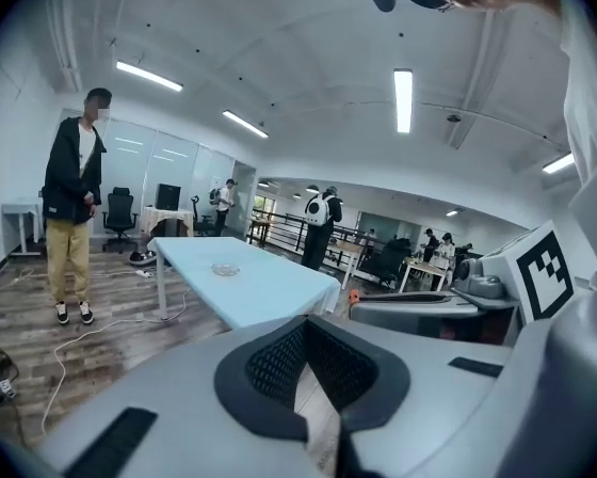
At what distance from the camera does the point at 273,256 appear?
130.2 cm or so.
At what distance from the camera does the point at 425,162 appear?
262.8 cm or so.
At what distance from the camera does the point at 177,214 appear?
261.3 cm or so.
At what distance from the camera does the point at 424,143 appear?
254.3 cm or so.
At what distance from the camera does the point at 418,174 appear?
275.6 cm or so.
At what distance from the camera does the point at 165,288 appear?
156.5 cm or so.
